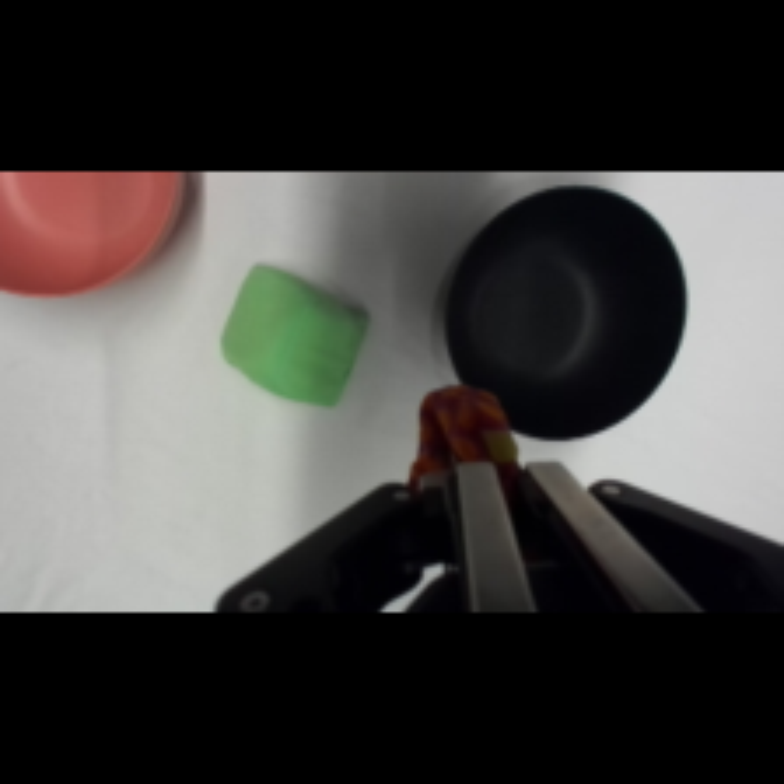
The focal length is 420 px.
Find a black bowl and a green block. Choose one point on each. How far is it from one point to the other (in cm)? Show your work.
Black bowl: pixel (565, 306), depth ≈ 35.4 cm
Green block: pixel (292, 334), depth ≈ 29.9 cm
Gap in the image plane ≈ 21.7 cm
Depth gap = 35.4 - 29.9 = 5.5 cm
Total distance = sqrt(gap in the image plane^2 + depth gap^2) = sqrt(21.7^2 + 5.5^2) = 22.4 cm
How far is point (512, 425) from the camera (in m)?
0.311
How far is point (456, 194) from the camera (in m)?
0.332
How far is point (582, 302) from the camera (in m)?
0.354
